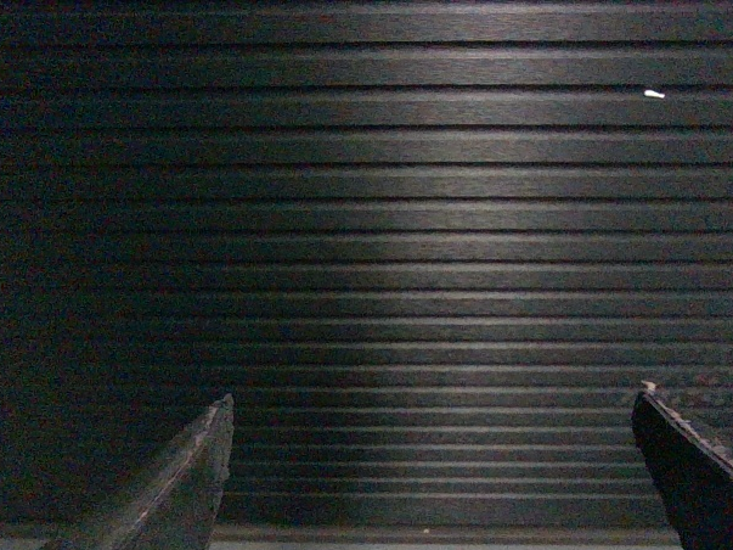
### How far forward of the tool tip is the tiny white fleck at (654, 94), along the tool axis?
24.0 centimeters

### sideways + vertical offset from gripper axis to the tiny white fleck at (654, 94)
right 14.8 centimeters, then up 3.2 centimeters

